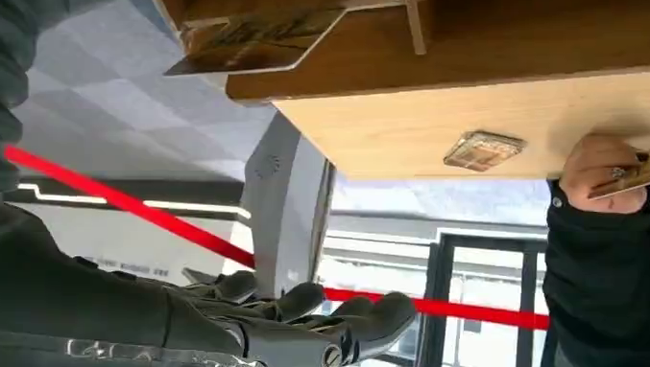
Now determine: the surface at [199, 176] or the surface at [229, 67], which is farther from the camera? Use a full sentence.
Of the surface at [199, 176] and the surface at [229, 67], the one sitting further away is the surface at [199, 176].

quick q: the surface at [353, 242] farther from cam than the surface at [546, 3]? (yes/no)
Yes.

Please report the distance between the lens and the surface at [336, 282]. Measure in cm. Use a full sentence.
In camera coordinates, the surface at [336, 282] has a depth of 435 centimetres.

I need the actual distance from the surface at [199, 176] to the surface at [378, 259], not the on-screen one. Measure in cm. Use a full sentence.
The direct distance between the surface at [199, 176] and the surface at [378, 259] works out to 193 centimetres.

